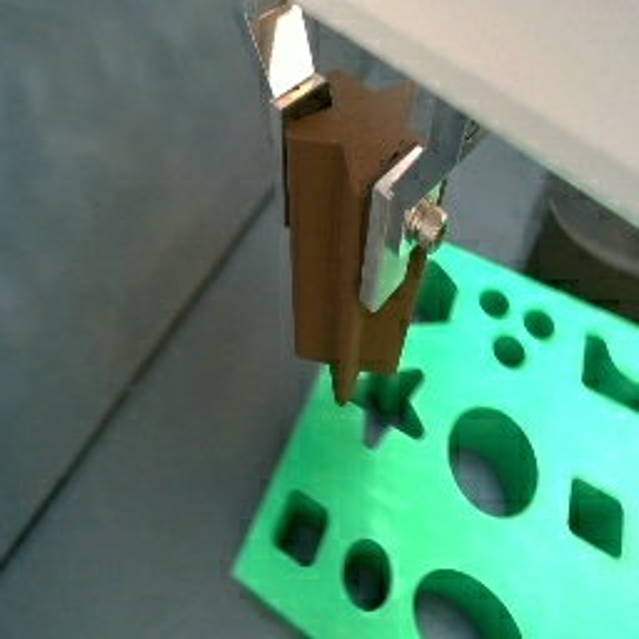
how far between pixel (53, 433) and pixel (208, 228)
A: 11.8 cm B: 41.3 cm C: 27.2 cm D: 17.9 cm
D
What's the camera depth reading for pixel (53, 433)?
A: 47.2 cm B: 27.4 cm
B
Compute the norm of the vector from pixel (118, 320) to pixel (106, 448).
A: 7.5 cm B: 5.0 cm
A
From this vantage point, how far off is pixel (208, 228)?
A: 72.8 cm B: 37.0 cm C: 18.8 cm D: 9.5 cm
B
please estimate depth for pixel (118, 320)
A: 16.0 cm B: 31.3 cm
B
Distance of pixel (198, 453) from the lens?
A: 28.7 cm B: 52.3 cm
A
